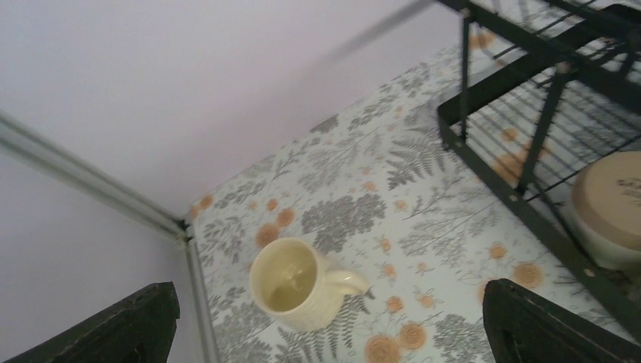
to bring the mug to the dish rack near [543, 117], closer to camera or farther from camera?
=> closer
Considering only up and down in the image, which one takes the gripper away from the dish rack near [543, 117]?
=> down
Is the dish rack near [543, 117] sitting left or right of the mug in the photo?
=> right
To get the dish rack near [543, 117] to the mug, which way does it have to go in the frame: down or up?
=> down
